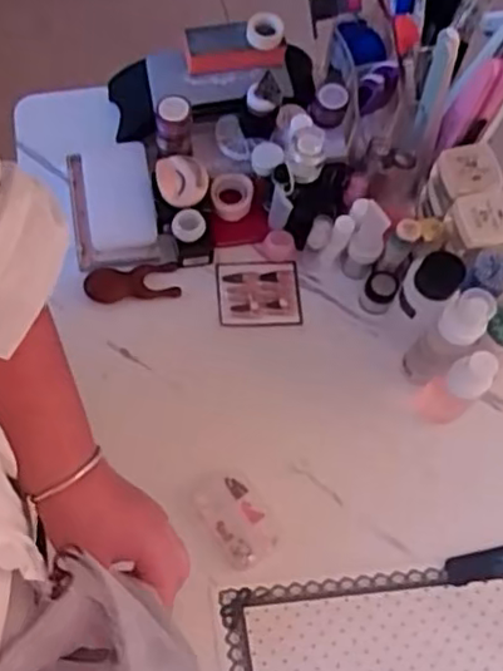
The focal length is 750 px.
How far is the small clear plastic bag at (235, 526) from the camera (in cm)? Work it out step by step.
Endpoints: (211, 474), (264, 558)
Physical span ≈ 8.6 cm
Span in pixels = √((264 − 211)² + (558 − 474)²) = 99 px
Distance = focal length × physical span ÷ span in pixels = 750 × 8.6 ÷ 99 = 65.2 cm
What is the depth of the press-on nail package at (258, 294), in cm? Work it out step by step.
Endpoints: (216, 293), (299, 293)
Physical span ≈ 8.0 cm
Span in pixels = 299 − 216 = 83 px
Distance = focal length × physical span ÷ span in pixels = 750 × 8.0 ÷ 83 = 72.3 cm
